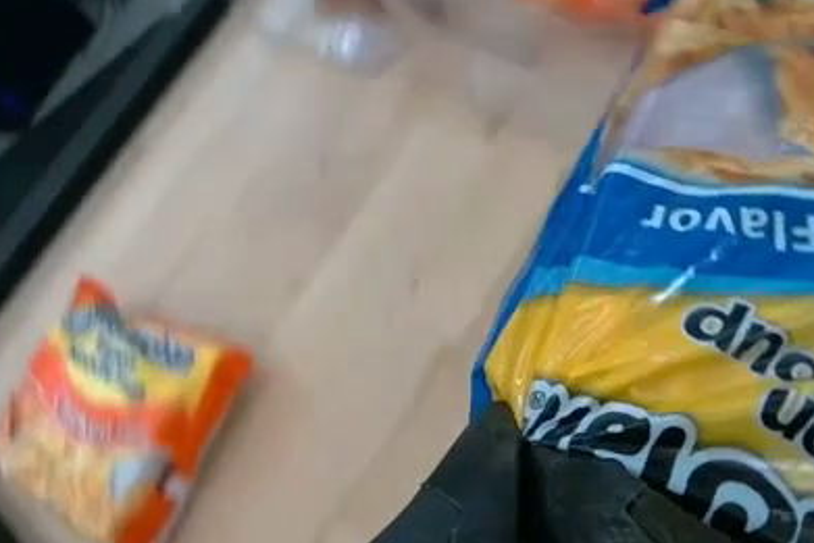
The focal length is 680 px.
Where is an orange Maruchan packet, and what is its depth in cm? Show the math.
Location: (121, 400)
Edge pixels: (64, 515), (161, 322)
Size in the image = √((161 - 64)² + (515 - 322)²) = 216 px
Physical size ≈ 10.1 cm
Distance from the camera = focal length × physical size / size in the image = 680 × 10.1 / 216 = 31.8 cm
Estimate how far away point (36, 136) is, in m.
2.080
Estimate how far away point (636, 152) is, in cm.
11.9
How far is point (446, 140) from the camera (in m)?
0.358
